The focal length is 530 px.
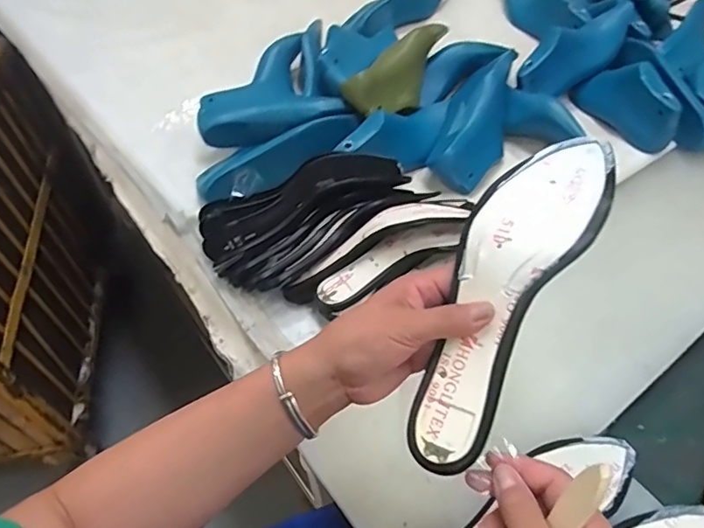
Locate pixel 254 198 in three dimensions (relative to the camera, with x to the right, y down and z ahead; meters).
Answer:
(-0.132, -0.090, 0.723)

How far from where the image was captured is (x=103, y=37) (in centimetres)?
127.1

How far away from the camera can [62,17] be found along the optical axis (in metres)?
1.380

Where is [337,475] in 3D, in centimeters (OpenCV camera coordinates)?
(-1.5, 22.2, 55.5)

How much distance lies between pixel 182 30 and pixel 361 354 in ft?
3.687

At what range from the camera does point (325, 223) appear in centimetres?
69.4

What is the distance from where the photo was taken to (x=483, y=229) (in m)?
0.355

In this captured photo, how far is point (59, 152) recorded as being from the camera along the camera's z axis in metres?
1.334

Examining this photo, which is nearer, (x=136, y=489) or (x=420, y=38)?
(x=136, y=489)

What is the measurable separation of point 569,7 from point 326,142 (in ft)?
1.836

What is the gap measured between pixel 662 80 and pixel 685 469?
1.892 ft

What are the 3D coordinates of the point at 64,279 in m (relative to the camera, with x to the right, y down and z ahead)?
(-0.733, 0.039, 1.369)

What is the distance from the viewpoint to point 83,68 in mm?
1208

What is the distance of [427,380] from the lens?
34.9 centimetres

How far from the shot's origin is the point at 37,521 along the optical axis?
352 mm

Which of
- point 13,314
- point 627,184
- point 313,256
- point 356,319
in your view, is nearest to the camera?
point 356,319

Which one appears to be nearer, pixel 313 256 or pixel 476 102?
pixel 313 256

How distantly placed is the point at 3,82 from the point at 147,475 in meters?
1.062

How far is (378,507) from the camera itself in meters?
0.528

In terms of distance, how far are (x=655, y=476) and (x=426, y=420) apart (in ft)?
1.177

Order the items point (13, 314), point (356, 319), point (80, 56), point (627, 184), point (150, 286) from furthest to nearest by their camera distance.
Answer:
point (150, 286) > point (80, 56) > point (13, 314) > point (627, 184) > point (356, 319)

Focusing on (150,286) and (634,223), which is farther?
(150,286)

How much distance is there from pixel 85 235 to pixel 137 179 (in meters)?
0.860
